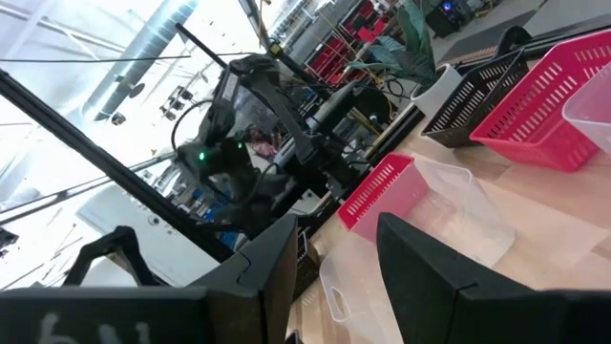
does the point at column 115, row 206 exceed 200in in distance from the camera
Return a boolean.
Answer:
false
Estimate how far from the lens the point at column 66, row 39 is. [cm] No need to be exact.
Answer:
Maybe 303cm.
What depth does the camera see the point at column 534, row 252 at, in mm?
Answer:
Close to 268mm.
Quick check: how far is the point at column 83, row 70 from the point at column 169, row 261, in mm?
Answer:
2338mm or so.
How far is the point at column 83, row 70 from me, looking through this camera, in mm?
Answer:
It's 3267mm away.
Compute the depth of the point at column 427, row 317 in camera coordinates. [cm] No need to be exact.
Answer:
The camera is 7cm from the point at column 427, row 317.
